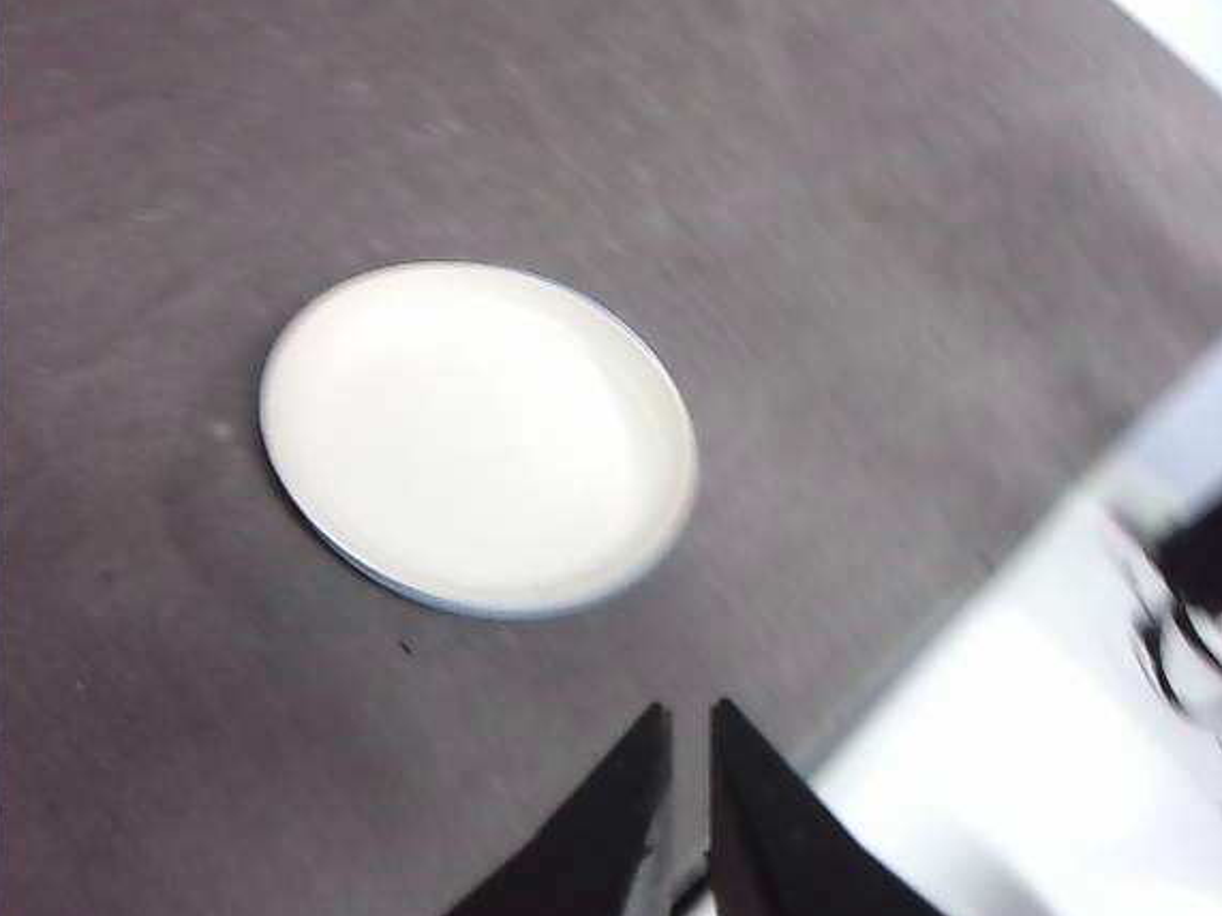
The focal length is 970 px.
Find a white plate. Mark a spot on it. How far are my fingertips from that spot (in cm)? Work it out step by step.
Where the fingertips would meet: at (700, 731), depth: about 12.3 cm
White plate: at (474, 431), depth: about 49.3 cm
Forward = object depth - fingertip depth = 49.3 - 12.3 = 37.0 cm
Right of the fingertips: about -11.2 cm
Down from the fingertips: about -6.3 cm
Distance = sqrt(forward^2 + right^2 + down^2) = sqrt(37.0^2 + (-11.2)^2 + (-6.3)^2) = 39.2 cm
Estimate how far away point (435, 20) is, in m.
0.64
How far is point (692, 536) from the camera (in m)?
0.50
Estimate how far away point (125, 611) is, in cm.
40.4
